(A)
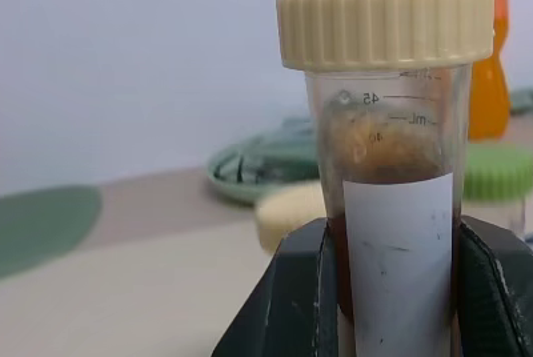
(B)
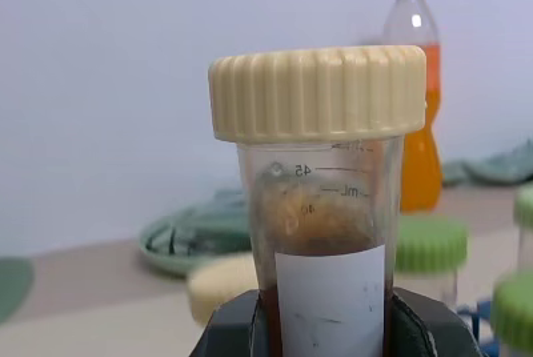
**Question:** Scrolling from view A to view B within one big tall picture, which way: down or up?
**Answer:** up

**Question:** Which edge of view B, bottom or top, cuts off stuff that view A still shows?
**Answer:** bottom

